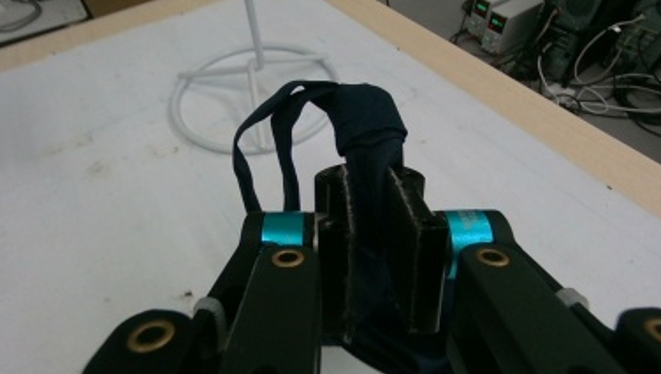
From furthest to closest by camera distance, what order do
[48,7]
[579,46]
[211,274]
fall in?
[48,7] > [579,46] > [211,274]

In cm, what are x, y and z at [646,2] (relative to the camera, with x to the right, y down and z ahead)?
(97.7, -57.2, 118.1)

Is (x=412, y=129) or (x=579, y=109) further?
(x=579, y=109)

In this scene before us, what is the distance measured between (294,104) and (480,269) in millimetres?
58

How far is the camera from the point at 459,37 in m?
1.572

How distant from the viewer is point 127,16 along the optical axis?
0.432 m

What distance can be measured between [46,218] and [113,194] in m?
0.042

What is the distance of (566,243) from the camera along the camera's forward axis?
0.715 feet

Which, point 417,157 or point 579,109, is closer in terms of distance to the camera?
point 417,157

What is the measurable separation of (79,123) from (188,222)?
146mm

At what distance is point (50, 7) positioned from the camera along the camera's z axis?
1.599m

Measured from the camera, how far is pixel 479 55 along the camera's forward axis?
1.484 m

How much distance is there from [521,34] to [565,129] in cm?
136.9

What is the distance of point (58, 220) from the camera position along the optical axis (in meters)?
0.240

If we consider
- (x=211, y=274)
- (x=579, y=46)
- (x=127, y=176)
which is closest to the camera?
(x=211, y=274)

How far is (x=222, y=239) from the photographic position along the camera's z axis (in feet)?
0.745

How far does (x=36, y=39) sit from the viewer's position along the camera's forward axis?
16.39 inches

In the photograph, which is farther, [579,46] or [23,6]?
[23,6]

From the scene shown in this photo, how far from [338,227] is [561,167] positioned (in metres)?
0.232

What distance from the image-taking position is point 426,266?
0.076 meters

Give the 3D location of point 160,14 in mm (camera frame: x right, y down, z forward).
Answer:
(-191, -194, 424)

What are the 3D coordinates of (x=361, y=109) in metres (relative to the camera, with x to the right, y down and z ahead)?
(0.007, -0.018, 0.089)

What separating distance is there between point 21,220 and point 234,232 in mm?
140
